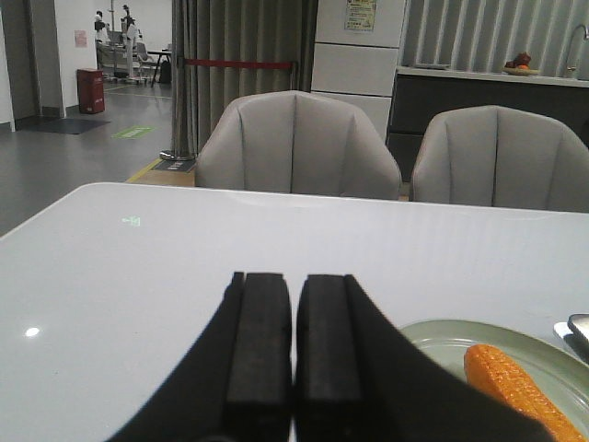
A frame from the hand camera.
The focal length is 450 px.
What's the distance from my viewpoint to the spot at 10,240? Round it. Use a full sentence.
Answer:
The distance between the lens and the spot at 10,240 is 60 cm.
What is the distance between the camera and the spot at 276,117? Round it. Use a full sentence.
Answer:
The camera depth at the spot at 276,117 is 113 cm.
depth from camera for the spot at 526,124
Round it. Use a full sentence.
Answer:
The spot at 526,124 has a depth from the camera of 117 cm.
How far off is the spot at 332,167 from whoever took this picture? Round it. Use a full sentence.
Answer:
Measured from the camera, the spot at 332,167 is 113 cm away.
Compared with the spot at 318,221, is the spot at 133,304 closer to the camera?
Answer:
Yes
What's the distance to the spot at 531,361 from the camera position? Round it. Use a full sentence.
Answer:
The range from the camera to the spot at 531,361 is 41 cm.
Estimate how far the spot at 526,124 lies from the spot at 332,167 in the physical scene. Round it. Use a full sentence.
Answer:
distance from the spot at 332,167 to the spot at 526,124 is roughly 51 cm
